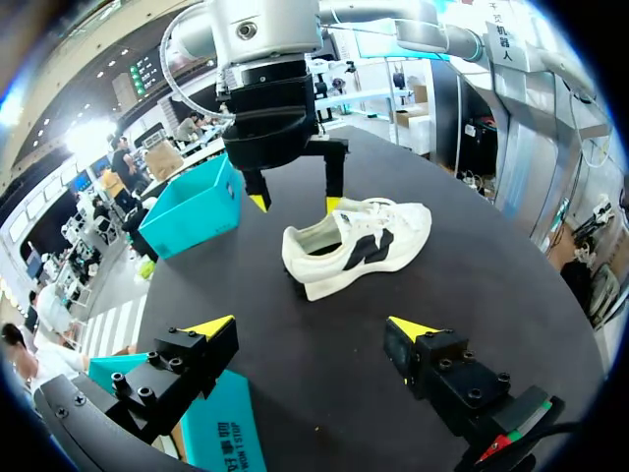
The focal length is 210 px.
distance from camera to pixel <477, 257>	30.7 cm
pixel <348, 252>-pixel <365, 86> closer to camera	Pixel <348, 252>
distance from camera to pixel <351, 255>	30.2 cm
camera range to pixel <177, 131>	313.4 cm
